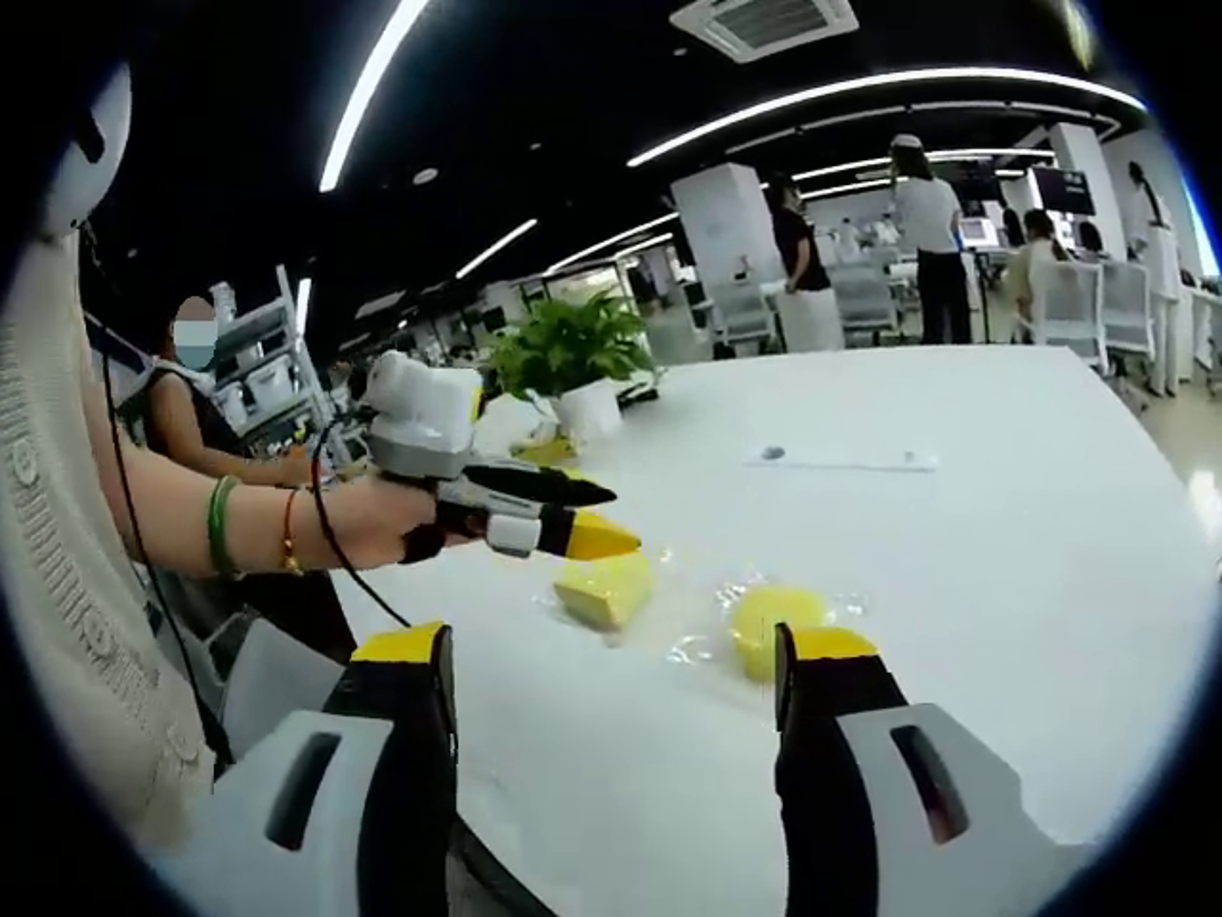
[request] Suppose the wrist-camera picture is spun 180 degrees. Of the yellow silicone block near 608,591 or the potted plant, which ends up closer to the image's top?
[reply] the yellow silicone block
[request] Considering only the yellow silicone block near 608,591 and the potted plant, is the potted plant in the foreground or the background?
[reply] the background
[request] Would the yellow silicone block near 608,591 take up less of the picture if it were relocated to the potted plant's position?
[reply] yes
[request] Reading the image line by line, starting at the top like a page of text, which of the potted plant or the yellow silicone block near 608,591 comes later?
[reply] the yellow silicone block
